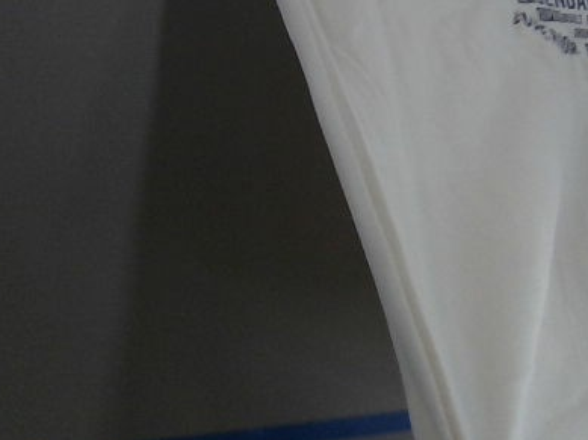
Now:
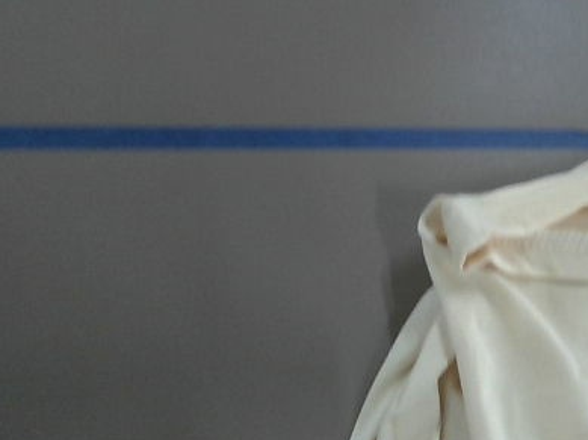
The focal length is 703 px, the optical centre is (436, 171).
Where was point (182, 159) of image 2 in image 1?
out of view
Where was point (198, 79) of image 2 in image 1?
out of view
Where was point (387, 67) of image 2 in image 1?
out of view
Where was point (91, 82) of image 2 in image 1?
out of view
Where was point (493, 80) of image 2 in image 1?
out of view
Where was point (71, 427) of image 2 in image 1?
out of view
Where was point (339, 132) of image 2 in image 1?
out of view
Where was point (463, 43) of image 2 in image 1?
out of view
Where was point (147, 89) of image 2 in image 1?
out of view
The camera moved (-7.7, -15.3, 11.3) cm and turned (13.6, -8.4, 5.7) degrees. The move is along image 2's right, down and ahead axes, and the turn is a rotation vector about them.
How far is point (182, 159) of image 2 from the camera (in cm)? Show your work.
Same point in image 1: out of view, so can't triangulate
Depth by eye ≈ 27.3 cm
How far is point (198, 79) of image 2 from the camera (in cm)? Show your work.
Same point in image 1: out of view, so can't triangulate
Depth by eye ≈ 28.7 cm
